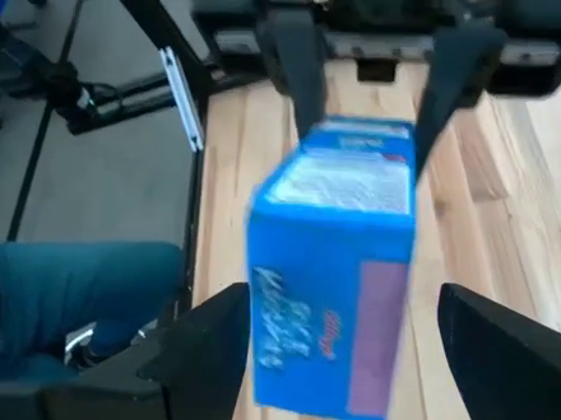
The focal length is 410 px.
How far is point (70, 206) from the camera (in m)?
1.98
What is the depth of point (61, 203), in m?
2.02
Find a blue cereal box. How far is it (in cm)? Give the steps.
Location: (333, 218)
Edges: (248, 254), (407, 276)
Span in the image = √((407 − 248)² + (276 − 254)²) = 161 px
Real span ≈ 4.1 cm
Depth = focal length × real span / span in the image = 410 × 4.1 / 161 = 10.4 cm
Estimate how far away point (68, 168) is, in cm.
210.8
